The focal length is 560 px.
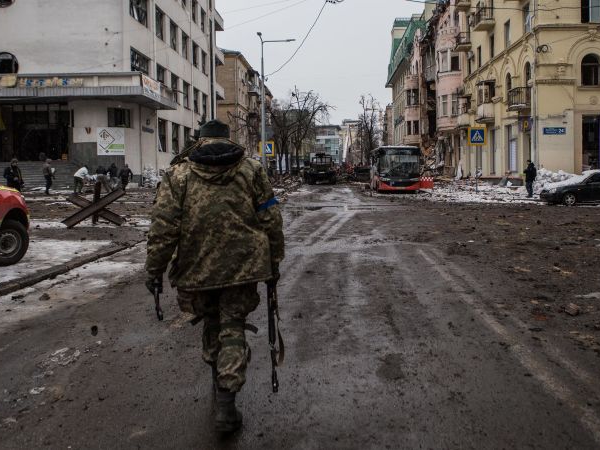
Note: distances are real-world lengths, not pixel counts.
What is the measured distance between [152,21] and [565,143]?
91.1ft

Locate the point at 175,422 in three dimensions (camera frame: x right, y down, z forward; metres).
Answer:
(-0.77, 1.23, 3.59)

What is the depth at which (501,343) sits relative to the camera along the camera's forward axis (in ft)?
15.7

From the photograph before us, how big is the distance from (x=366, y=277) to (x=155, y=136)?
34442mm

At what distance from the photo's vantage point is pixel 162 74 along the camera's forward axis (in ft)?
137

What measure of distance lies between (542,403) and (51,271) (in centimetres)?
756

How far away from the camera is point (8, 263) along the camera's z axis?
9.43 meters

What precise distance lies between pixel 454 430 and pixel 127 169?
1226 inches

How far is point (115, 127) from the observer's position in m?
35.2

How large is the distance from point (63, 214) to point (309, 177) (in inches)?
1368

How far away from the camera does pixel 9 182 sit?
2512cm

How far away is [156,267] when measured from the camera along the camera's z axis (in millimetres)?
3550

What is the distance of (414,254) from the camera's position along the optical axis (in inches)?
389

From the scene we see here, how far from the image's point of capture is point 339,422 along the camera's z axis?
3.44 m

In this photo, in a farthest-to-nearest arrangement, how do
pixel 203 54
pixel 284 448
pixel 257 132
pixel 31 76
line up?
pixel 257 132 > pixel 203 54 > pixel 31 76 > pixel 284 448

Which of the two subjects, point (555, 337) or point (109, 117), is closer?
point (555, 337)

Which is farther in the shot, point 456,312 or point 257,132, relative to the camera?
point 257,132

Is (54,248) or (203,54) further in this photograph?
(203,54)

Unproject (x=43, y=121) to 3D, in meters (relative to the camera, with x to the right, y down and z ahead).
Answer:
(-16.28, -6.59, 37.16)

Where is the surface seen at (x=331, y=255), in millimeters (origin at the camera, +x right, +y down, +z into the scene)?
(564, 542, 10000)

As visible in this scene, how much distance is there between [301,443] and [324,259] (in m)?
6.44

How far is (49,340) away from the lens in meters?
5.59

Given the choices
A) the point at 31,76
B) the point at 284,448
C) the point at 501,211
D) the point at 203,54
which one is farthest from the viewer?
the point at 203,54
